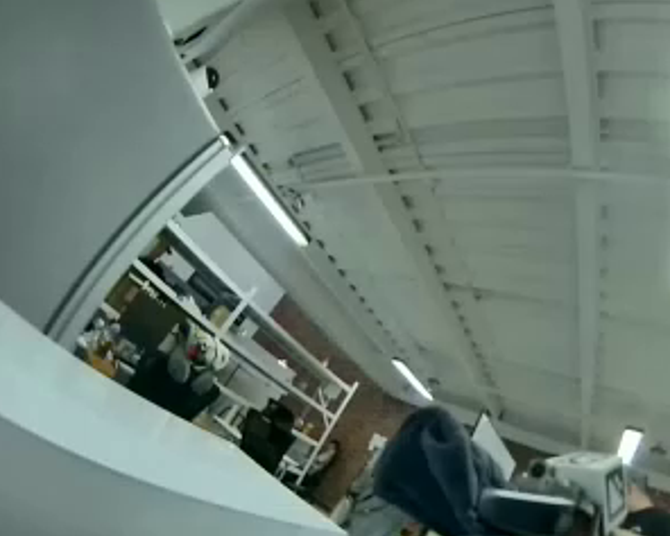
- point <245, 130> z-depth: 3.26m
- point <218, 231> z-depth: 5.81m
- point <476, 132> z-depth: 1.85m
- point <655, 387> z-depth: 1.97m
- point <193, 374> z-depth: 1.81m
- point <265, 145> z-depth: 3.26m
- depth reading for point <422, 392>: 4.36m
